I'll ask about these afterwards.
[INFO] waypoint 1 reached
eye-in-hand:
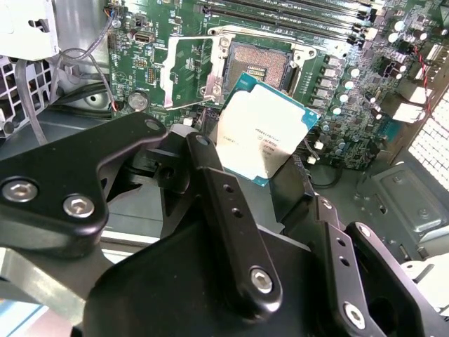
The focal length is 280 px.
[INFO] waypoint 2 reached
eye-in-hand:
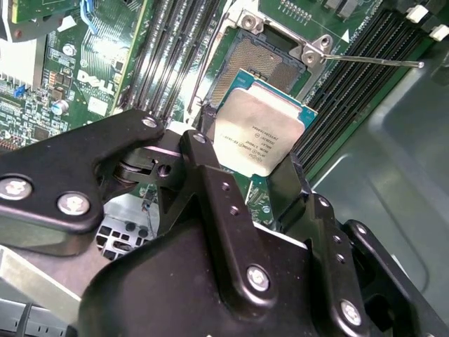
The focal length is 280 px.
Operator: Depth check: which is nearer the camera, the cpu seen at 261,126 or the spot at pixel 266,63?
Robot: the cpu seen at 261,126
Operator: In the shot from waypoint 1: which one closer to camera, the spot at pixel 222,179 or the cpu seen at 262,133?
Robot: the spot at pixel 222,179
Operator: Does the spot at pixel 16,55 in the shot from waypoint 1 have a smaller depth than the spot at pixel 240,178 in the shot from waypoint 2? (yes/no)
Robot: yes
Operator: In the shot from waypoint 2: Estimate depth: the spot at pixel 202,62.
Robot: about 18.7 centimeters
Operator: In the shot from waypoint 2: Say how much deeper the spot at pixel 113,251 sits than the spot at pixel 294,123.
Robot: about 13.8 centimeters
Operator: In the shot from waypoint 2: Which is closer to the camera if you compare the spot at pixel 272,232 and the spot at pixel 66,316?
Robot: the spot at pixel 66,316
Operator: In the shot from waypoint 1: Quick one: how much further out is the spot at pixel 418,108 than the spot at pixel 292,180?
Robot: about 11.7 centimeters
